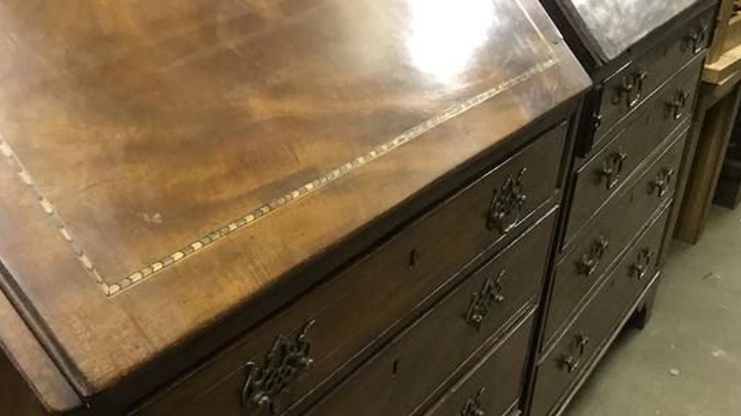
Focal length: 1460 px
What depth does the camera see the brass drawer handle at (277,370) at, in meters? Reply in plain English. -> Roughly 1.33 m from the viewpoint.
